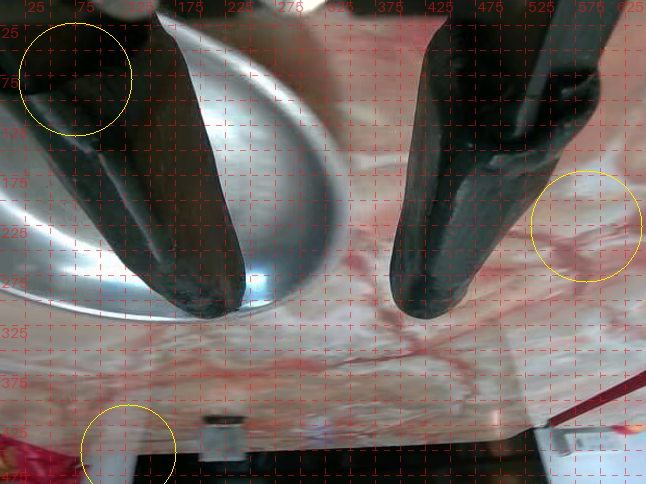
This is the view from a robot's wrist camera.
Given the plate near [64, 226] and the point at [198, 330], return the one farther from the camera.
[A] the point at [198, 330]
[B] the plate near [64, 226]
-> A
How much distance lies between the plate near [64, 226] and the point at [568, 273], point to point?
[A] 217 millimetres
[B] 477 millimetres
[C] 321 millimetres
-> C
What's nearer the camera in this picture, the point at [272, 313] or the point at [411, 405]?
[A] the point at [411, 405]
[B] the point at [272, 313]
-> B
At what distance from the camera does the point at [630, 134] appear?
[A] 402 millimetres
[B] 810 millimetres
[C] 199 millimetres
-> C
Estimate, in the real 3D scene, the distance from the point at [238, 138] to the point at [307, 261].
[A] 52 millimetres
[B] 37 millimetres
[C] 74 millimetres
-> C
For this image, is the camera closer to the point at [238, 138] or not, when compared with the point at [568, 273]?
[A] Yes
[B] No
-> A
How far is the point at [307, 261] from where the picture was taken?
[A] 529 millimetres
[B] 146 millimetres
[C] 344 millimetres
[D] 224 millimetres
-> D
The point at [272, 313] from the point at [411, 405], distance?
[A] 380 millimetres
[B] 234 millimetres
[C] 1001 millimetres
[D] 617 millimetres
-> A
